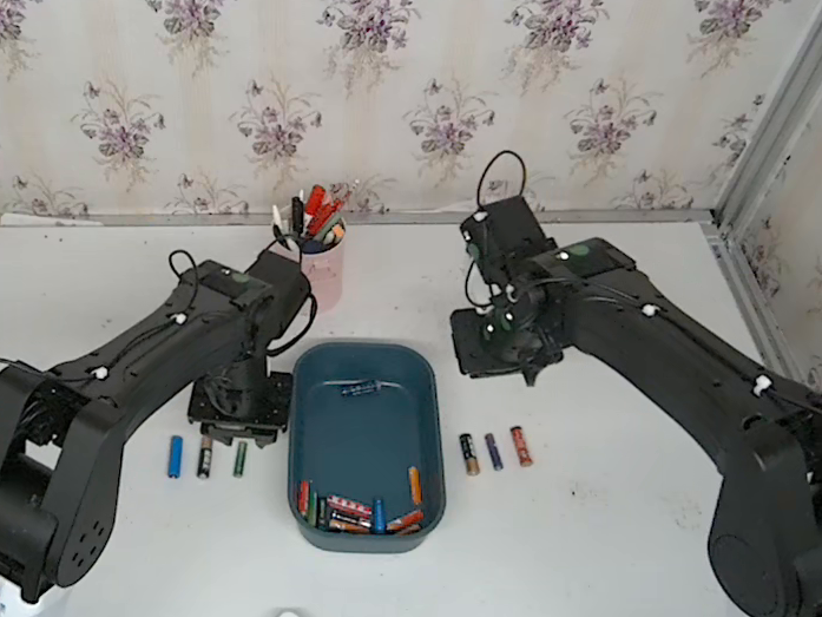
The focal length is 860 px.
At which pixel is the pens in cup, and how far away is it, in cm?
(314, 224), 108.6 cm
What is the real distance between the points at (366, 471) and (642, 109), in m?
0.619
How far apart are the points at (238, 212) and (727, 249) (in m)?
0.723
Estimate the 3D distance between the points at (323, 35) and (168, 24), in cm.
19.1
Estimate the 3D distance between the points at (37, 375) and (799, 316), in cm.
100.9
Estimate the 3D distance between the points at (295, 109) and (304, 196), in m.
0.142
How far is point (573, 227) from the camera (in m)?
1.243
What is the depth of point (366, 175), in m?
1.228
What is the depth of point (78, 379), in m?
0.577
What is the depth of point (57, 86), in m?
1.113
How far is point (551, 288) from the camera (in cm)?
66.6
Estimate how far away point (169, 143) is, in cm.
117.1
